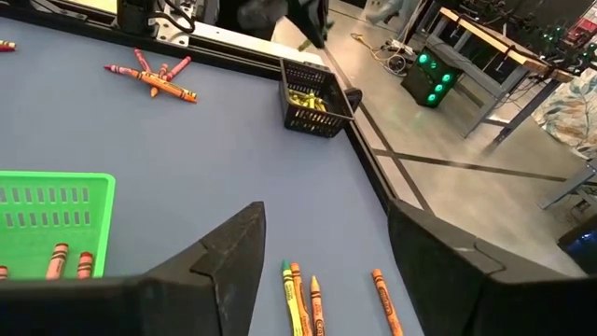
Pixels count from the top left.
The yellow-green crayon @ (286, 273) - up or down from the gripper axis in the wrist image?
down
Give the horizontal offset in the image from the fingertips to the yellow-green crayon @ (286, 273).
0.021 metres to the left
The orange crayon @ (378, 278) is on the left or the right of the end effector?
right
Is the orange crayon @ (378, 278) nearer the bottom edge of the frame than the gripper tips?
yes
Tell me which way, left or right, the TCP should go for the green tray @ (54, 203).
left
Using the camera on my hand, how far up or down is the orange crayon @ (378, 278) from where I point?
0.169 metres down
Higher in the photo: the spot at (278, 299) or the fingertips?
the fingertips
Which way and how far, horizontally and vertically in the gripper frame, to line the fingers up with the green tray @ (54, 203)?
0.200 metres to the left; 0.054 metres down
